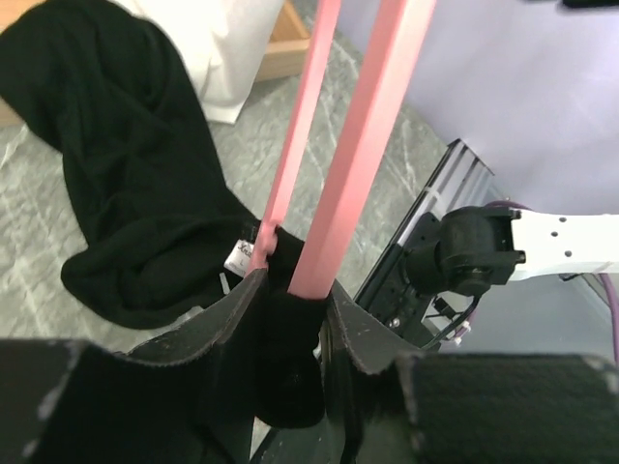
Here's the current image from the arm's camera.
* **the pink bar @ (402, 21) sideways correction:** 0.026 m to the right.
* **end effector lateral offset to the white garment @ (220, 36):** 0.086 m to the left.
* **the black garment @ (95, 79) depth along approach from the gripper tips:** 0.222 m.
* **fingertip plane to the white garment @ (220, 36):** 0.308 m.
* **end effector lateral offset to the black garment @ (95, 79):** 0.179 m to the left.
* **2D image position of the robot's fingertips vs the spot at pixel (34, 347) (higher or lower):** Higher.
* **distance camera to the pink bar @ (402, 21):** 0.079 m.
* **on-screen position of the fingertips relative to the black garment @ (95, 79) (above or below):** Below.
